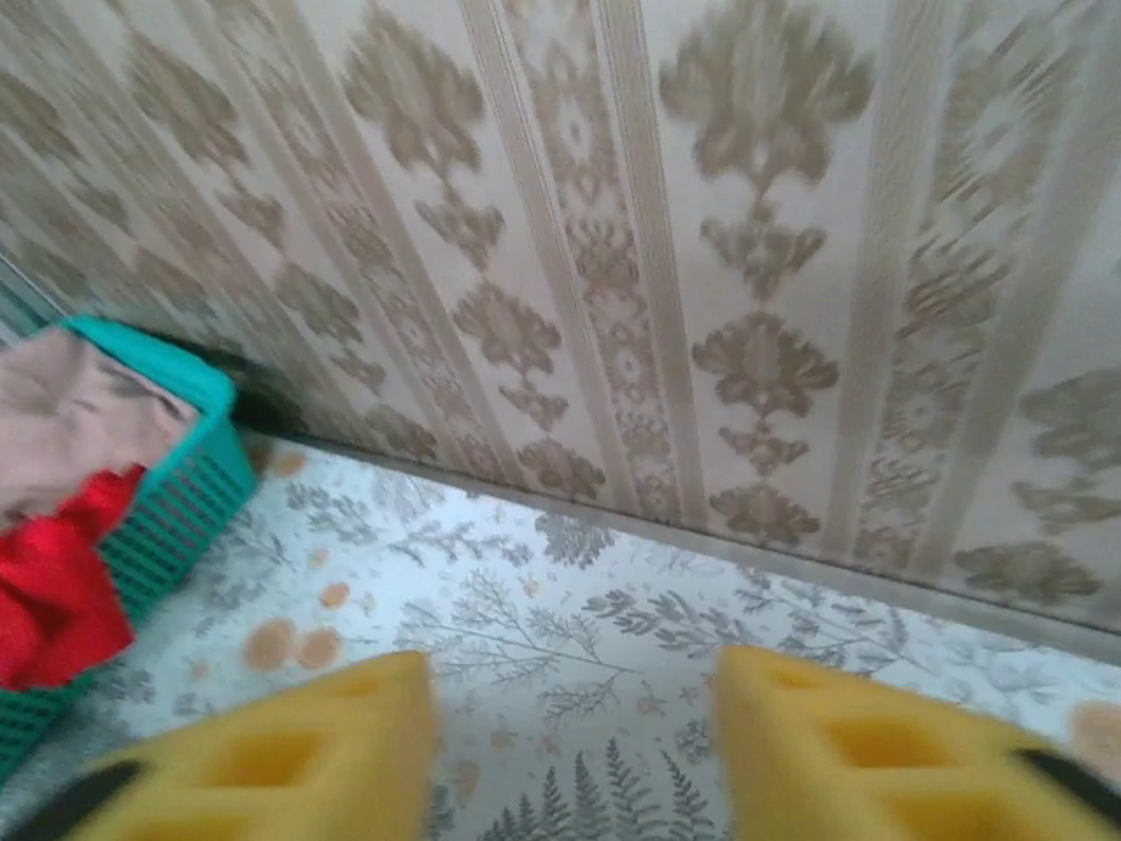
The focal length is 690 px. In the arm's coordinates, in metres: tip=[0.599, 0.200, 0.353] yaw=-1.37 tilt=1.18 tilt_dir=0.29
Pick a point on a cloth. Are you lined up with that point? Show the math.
Cloth: at (63, 622)
Where the gripper would land, going straight down: below the image
Gap right in the image ≈ -0.349 m
Gap up in the image ≈ 0.147 m
Image right, in the arm's axes = (cos(yaw), sin(yaw)) = (cos(-1.37), sin(-1.37)) = (0.199, -0.980)
Image up, in the arm's axes = (-sin(yaw), cos(yaw)) = (0.980, 0.199)
Move = gap right · image right + gap up · image up = -0.349 · (0.199, -0.980) + 0.147 · (0.980, 0.199) = (0.075, 0.371) m
New position = tip + move = (0.599, 0.200) + (0.075, 0.371) = (0.674, 0.571) m
Length of the move = √(0.075² + 0.371²) = 0.379 m
Lined up (within 0.02 m)? 0.379 ≥ 0.02, so no
